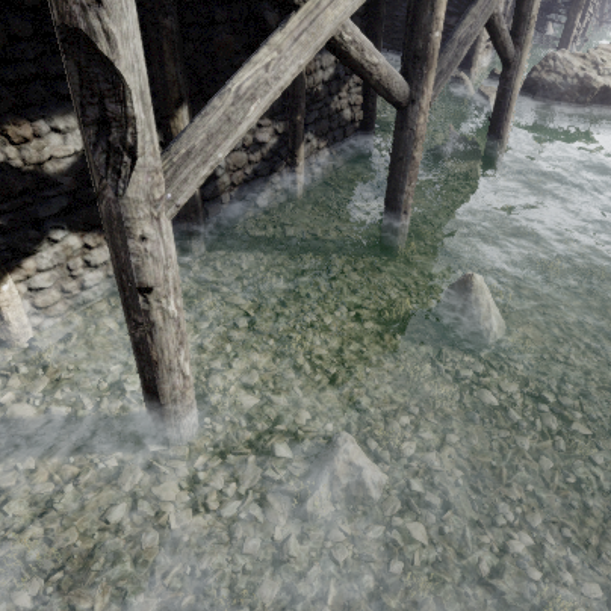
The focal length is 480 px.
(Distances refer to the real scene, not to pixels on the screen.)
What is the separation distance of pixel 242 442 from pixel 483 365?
10.6 ft

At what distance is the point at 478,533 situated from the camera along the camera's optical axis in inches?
166

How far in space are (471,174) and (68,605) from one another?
10204mm

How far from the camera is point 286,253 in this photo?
765 centimetres

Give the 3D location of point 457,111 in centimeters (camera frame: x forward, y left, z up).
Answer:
(1334, -416, 513)

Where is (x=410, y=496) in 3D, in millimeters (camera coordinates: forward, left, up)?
(4437, -1033, -1872)

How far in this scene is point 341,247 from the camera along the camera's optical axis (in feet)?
26.1

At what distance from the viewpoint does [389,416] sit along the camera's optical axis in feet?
17.3

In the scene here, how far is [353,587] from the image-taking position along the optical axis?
150 inches

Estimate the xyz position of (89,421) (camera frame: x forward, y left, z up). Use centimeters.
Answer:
(497, 210, -118)

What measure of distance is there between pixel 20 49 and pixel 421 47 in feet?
14.2

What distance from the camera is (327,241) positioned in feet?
26.4

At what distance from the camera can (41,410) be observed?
5.02m

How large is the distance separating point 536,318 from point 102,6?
20.8ft

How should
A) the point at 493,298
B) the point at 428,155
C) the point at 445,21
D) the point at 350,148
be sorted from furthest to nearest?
the point at 445,21, the point at 428,155, the point at 350,148, the point at 493,298

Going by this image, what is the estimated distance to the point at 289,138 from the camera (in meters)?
8.38

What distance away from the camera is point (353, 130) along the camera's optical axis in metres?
9.93

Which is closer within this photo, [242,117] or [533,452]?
[242,117]

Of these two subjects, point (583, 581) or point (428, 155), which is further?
point (428, 155)

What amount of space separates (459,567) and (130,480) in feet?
10.1

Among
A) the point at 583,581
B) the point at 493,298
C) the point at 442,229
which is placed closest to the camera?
the point at 583,581

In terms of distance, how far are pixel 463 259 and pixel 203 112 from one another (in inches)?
212

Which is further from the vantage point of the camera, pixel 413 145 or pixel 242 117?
pixel 413 145
